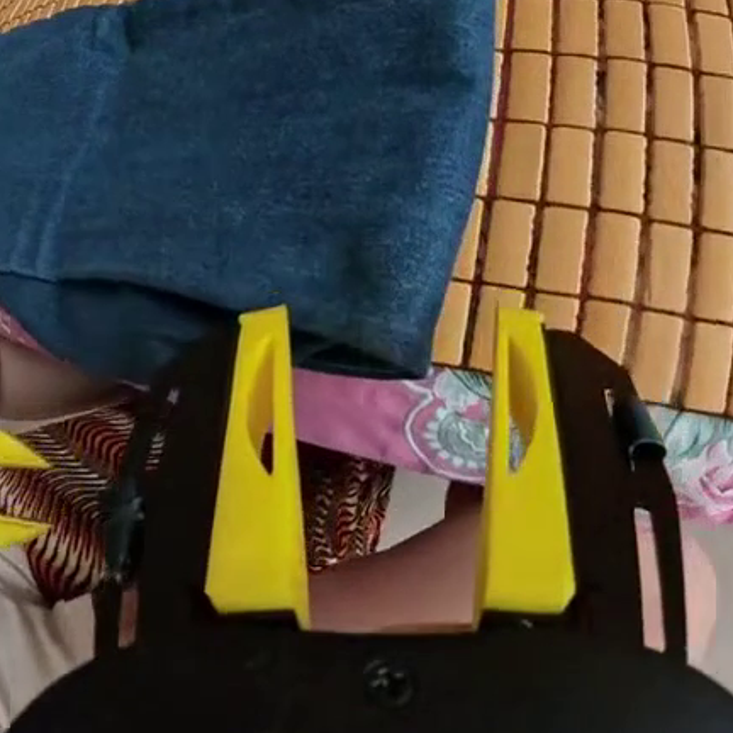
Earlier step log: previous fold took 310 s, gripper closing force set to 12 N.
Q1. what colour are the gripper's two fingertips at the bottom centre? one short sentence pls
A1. The fingertips are yellow.

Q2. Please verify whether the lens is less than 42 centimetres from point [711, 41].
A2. yes

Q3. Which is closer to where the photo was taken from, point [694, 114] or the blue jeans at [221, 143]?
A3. point [694, 114]

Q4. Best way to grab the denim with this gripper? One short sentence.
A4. Pinch the loose edge of the denim between the fingertips and lift slowly so it doesn't drag the mat.

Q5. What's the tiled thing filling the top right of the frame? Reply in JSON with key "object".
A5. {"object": "bamboo mat"}

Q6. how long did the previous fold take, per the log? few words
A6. 310 s

